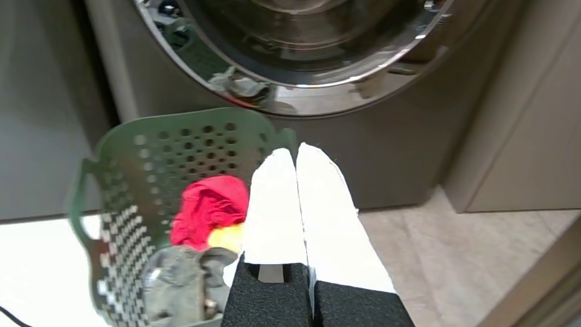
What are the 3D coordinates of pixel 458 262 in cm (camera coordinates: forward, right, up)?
(83.3, 34.9, -20.5)

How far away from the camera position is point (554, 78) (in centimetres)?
67.9

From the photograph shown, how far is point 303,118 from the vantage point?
2.232ft

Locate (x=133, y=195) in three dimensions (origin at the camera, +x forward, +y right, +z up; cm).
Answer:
(66.9, -28.0, -5.6)

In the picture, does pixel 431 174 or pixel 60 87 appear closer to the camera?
pixel 60 87

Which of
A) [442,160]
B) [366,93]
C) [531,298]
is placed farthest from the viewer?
[442,160]

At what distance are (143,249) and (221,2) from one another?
0.441 meters

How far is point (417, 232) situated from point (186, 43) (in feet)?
2.062

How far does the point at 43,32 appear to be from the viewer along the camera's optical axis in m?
0.562

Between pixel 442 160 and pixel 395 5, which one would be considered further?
pixel 442 160

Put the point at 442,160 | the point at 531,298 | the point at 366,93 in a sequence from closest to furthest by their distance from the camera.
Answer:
the point at 531,298, the point at 366,93, the point at 442,160

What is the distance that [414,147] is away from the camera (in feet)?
2.564

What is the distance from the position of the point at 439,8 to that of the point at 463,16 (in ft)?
0.134

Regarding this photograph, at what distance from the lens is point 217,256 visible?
2.002 feet

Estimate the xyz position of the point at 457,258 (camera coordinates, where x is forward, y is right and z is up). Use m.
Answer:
(0.841, 0.349, -0.200)

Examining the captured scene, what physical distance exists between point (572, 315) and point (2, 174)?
3.104 feet

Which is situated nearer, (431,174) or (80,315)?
(80,315)

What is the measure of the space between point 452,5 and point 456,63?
105 mm

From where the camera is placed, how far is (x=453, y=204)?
3.067 feet

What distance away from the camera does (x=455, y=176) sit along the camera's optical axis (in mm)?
909

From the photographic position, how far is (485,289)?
789 millimetres

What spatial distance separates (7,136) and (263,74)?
0.476 m

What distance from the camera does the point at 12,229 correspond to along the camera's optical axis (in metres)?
0.794
